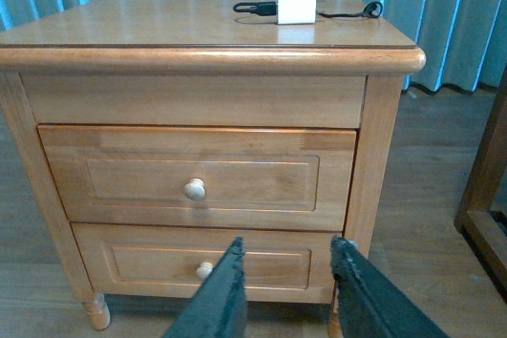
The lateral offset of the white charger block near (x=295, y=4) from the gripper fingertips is 4.4 cm to the right.
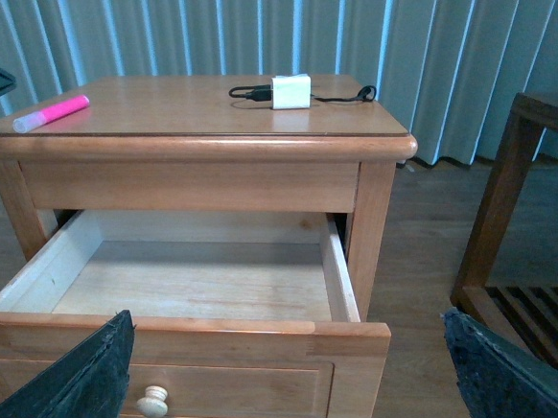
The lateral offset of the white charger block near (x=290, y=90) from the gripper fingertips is 3.8 cm to the right.
